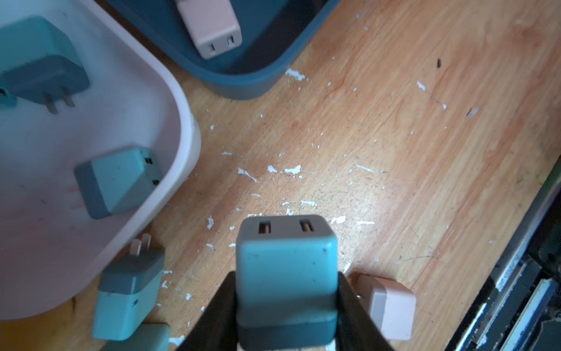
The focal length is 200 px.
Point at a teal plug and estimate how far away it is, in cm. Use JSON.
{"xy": [129, 283], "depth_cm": 13.4}
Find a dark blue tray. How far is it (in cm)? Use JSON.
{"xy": [279, 25], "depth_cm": 18.9}
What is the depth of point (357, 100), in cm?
20.1
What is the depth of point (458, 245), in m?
0.21
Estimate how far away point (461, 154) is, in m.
0.21
